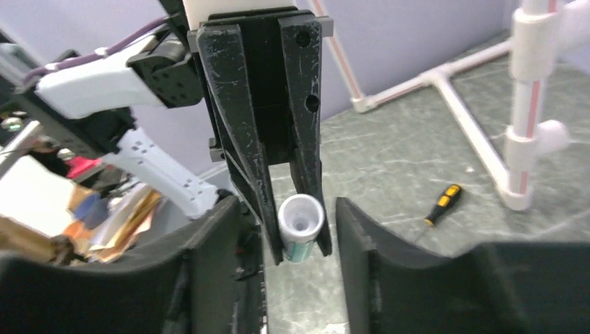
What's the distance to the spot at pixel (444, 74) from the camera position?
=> It's about 27.0 in away.
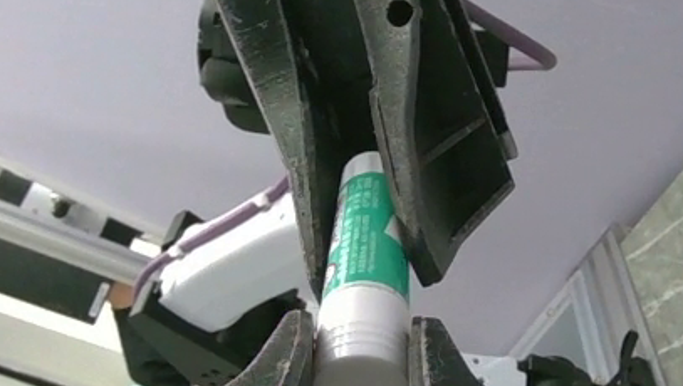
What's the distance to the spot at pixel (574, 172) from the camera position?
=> It's about 31.3 in away.
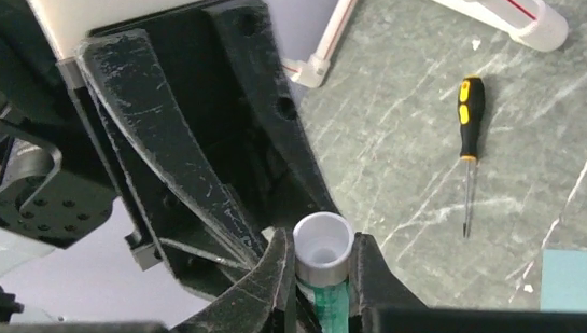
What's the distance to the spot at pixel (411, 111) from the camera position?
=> It's about 21.6 in away.
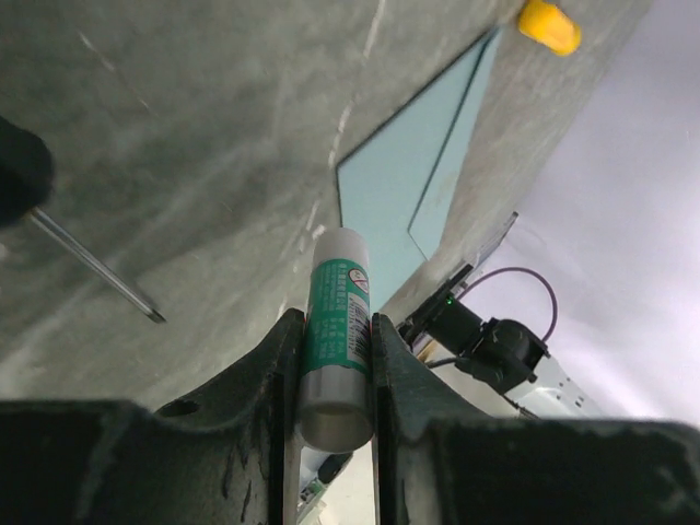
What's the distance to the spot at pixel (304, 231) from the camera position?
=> It's about 7.7 in away.
